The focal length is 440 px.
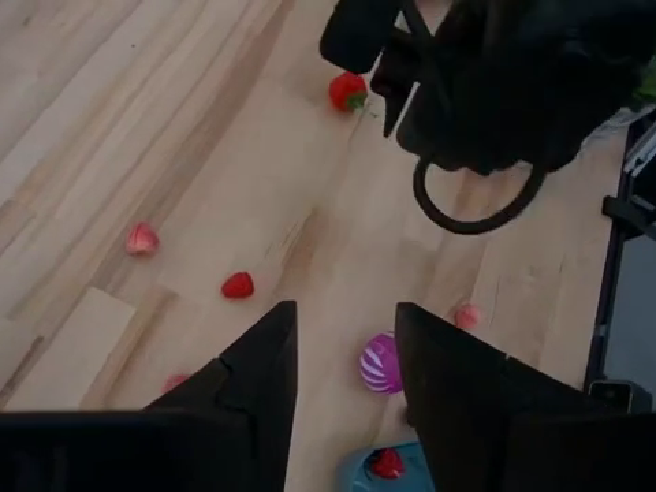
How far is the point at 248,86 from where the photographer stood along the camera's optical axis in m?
0.458

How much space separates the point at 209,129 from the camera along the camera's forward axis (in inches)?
16.91

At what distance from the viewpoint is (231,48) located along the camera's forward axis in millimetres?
466

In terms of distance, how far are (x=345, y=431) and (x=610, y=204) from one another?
435mm

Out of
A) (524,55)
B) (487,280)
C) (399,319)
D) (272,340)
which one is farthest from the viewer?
(487,280)

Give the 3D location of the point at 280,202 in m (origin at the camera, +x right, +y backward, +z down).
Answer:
(-0.046, -0.429, -0.042)

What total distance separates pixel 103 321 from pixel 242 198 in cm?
16.2

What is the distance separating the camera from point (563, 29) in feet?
0.543

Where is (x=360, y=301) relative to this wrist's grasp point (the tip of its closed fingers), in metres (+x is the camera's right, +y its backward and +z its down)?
(0.025, -0.313, 0.032)

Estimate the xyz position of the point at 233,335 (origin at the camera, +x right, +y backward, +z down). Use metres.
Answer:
(-0.082, -0.377, 0.077)

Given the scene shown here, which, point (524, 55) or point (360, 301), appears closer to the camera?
point (524, 55)

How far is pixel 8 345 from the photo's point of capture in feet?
1.055

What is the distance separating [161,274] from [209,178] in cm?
10.2

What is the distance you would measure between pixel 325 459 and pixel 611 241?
0.433 meters

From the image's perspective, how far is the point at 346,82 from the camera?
46.8 cm

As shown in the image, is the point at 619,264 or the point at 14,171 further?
the point at 619,264

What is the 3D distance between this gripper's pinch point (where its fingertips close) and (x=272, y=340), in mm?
33

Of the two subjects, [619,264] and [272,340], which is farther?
[619,264]

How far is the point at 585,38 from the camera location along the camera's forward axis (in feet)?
0.541

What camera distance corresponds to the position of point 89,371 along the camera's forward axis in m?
0.334

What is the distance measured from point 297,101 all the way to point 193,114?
0.111m

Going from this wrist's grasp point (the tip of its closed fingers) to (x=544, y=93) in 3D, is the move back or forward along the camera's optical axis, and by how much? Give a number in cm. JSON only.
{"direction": "forward", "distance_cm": 7.6}

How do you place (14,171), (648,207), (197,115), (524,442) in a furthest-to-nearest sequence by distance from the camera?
(648,207), (197,115), (14,171), (524,442)

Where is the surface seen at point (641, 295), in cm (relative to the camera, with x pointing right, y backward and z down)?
(127.0, -184.1, 20.2)

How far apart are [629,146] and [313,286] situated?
0.499 metres

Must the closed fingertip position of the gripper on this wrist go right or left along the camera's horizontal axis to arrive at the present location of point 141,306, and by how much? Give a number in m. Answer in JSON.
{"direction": "left", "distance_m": 0.160}

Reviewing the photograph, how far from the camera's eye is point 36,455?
1.34 inches
